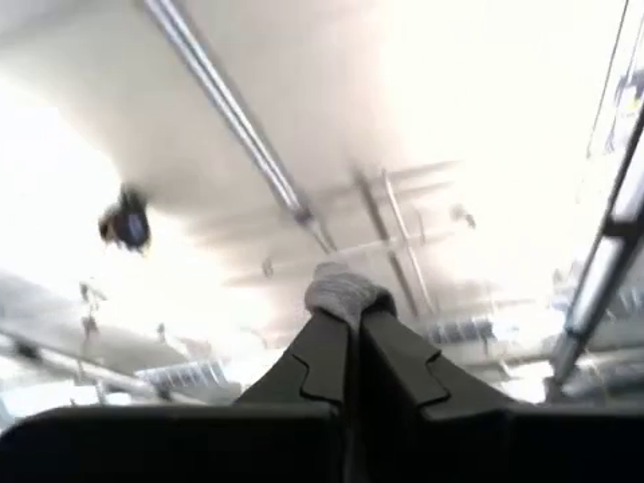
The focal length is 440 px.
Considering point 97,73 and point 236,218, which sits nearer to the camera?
point 97,73

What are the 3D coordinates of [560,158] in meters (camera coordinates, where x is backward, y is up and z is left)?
(-2.553, 0.485, -1.401)

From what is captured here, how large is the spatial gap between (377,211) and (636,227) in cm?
161.3

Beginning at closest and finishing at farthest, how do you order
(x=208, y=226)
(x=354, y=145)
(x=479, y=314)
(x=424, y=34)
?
(x=424, y=34) → (x=354, y=145) → (x=208, y=226) → (x=479, y=314)

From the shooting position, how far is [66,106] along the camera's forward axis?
2.183 metres

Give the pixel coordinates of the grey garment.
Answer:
(350, 286)

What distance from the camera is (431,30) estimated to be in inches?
75.55

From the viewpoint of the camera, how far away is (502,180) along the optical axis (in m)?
2.719

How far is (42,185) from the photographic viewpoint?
264.7cm

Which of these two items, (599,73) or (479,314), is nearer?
(599,73)

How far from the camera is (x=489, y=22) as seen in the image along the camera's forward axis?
1.885 meters

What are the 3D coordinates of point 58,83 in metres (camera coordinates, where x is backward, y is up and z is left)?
(-2.077, 0.762, 1.273)

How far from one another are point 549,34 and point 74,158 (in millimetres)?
2533

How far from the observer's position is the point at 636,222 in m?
1.556

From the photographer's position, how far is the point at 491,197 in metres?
2.862

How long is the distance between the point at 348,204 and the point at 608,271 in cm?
155.7

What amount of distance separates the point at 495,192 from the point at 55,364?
10.180 feet

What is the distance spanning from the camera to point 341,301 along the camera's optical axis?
99mm
